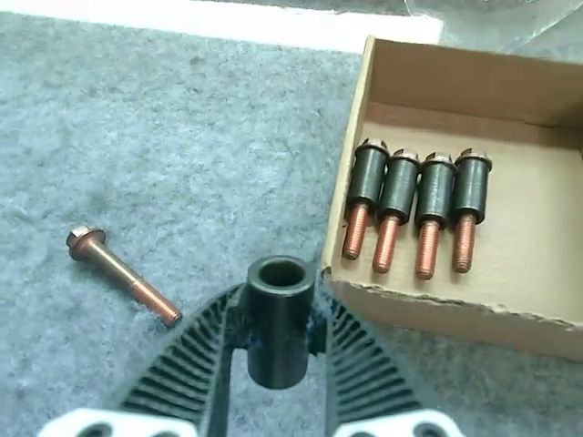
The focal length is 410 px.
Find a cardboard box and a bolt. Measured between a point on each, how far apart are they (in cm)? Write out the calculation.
Cardboard box: at (428, 99), depth ≈ 27.0 cm
Bolt: at (86, 240), depth ≈ 21.7 cm
Gap across the image ≈ 21.6 cm
Depth gap = 27.0 − 21.7 = 5.3 cm
Total distance = √(gap across the image² + depth gap²) = √(21.6² + 5.3²) = 22.2 cm
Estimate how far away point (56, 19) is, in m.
0.333
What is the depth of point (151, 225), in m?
0.236
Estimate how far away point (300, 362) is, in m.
0.122
